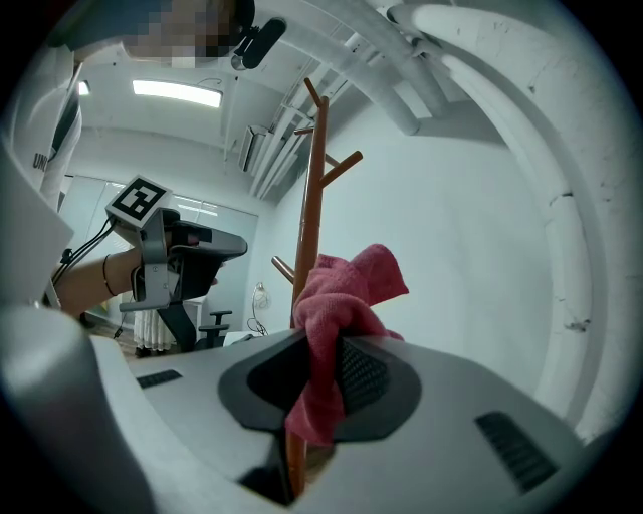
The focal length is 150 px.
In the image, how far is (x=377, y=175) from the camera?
83.4 centimetres

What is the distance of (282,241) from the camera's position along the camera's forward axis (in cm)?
187.1

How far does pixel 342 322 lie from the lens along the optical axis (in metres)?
0.09

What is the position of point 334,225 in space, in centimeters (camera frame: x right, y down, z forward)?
(8.7, -20.8, 108.7)

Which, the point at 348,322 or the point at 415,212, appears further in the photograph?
the point at 415,212

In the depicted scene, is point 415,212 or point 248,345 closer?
point 248,345

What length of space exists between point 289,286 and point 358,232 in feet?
2.87

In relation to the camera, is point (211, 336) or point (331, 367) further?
point (211, 336)

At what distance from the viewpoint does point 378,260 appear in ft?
0.39

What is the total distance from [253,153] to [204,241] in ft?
7.39

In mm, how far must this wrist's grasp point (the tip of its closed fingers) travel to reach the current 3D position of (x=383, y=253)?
79

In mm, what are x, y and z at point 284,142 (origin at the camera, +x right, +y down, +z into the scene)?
(-461, -1384, 1594)

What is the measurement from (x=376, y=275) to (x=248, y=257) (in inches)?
101.49

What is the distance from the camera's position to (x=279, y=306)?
1506mm

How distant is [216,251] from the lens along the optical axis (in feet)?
0.56

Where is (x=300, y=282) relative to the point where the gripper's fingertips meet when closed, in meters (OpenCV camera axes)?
(-0.022, -0.013, 0.100)

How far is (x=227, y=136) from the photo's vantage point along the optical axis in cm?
165.0

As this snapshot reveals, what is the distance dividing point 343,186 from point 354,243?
1.670 ft

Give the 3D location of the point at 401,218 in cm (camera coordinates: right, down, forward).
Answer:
(37.4, -16.8, 65.8)

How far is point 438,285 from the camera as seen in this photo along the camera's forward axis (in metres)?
0.47

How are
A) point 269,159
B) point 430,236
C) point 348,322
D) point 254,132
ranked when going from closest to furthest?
point 348,322 < point 430,236 < point 254,132 < point 269,159

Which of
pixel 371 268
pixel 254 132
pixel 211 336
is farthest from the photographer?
pixel 254 132

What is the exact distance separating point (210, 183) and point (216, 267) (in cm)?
287.5

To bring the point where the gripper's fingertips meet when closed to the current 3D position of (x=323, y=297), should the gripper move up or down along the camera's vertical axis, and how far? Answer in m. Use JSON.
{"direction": "up", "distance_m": 0.024}

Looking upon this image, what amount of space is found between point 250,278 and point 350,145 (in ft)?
7.47

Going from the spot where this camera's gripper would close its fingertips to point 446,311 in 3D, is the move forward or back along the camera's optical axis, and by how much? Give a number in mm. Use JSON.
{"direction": "forward", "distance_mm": 317}

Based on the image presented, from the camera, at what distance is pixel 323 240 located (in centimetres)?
115.9
